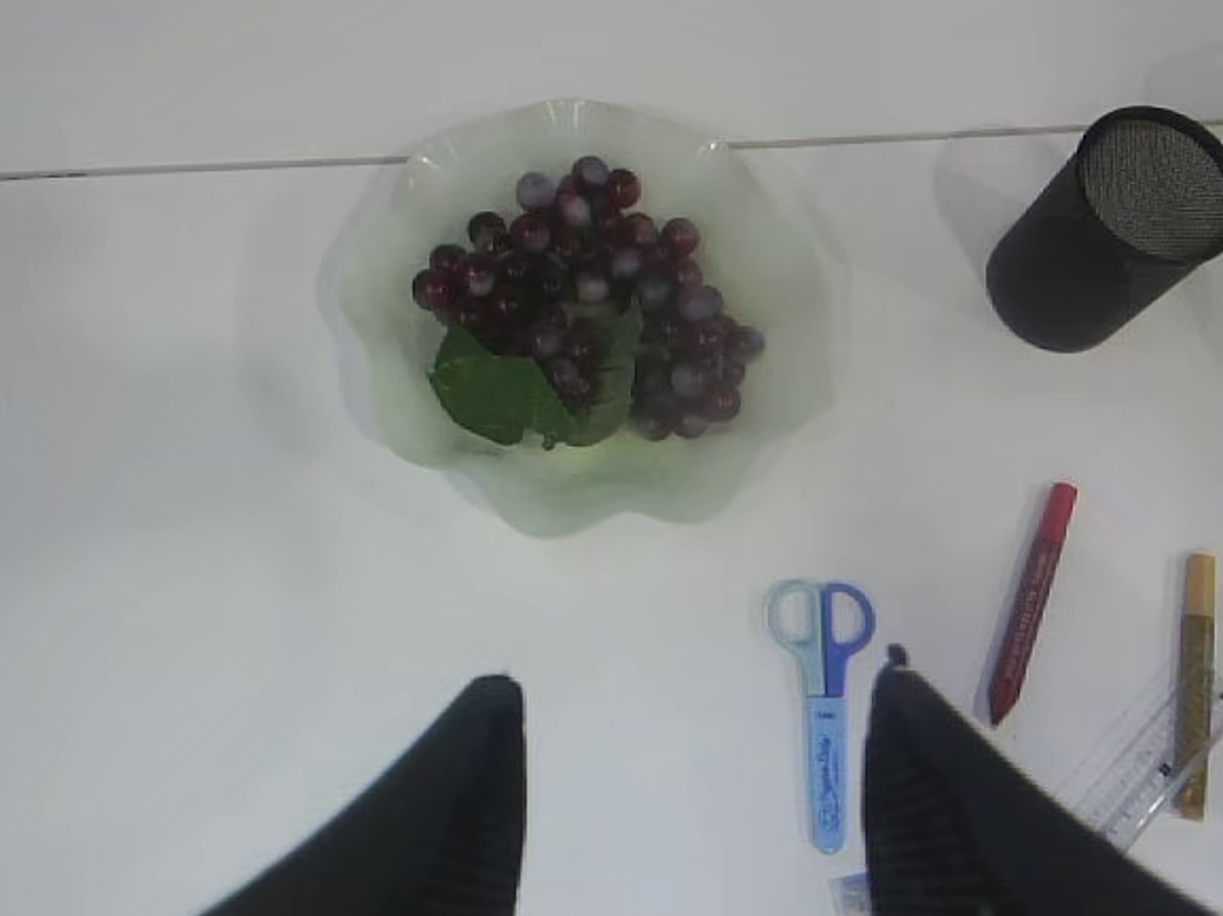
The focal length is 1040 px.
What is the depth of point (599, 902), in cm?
45.4
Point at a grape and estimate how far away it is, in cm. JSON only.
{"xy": [534, 189], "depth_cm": 47.6}
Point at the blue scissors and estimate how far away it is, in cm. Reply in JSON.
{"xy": [815, 646], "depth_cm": 49.7}
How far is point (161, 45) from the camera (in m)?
0.544
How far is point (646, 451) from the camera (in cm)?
50.7
